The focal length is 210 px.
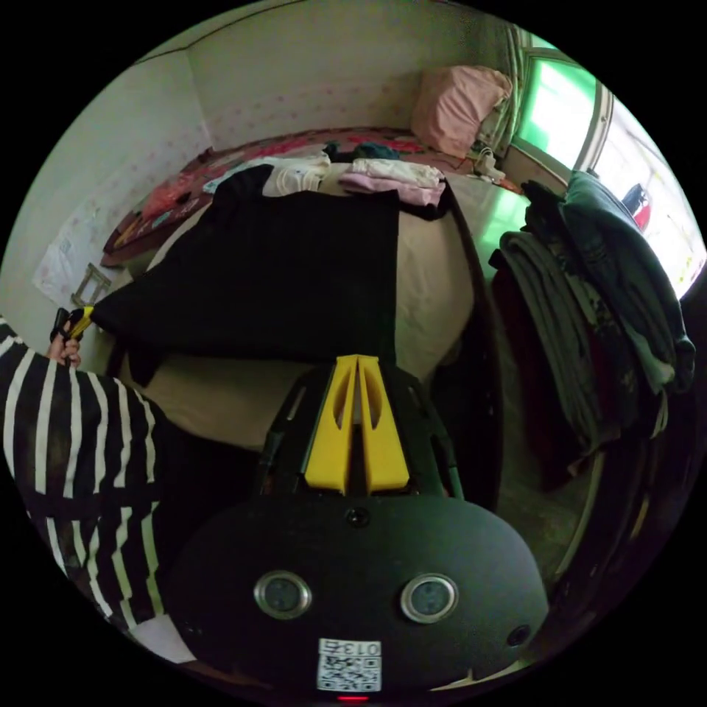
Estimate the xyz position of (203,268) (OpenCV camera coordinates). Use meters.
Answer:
(-0.443, -0.267, 0.475)

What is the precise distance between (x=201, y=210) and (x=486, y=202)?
1.203 meters

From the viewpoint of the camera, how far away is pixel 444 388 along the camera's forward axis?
37.1 cm

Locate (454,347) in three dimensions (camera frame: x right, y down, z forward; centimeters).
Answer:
(19.5, -2.6, 38.5)

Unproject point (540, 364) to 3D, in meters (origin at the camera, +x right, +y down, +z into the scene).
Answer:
(0.292, 0.007, 0.251)

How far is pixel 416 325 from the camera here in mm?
396

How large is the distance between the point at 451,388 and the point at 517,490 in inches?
8.65

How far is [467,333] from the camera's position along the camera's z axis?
0.392m

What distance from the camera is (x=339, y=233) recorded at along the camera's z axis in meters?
0.494

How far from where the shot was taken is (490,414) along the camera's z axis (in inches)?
12.12

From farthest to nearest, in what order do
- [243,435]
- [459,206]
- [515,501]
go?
[459,206], [243,435], [515,501]

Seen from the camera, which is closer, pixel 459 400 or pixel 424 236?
pixel 459 400

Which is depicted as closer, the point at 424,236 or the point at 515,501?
the point at 515,501

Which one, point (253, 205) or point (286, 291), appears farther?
point (253, 205)

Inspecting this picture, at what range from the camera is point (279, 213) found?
54.1cm

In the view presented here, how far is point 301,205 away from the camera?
1.791 feet

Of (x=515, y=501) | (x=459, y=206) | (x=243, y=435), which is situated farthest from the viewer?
(x=459, y=206)

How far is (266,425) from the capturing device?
34.2 cm

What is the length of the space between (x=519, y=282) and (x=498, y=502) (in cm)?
35.6

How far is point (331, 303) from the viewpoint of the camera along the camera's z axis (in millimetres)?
413

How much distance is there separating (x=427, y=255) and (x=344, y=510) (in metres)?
0.546

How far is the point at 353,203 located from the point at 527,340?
1.987 feet

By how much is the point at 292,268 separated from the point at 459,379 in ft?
1.456
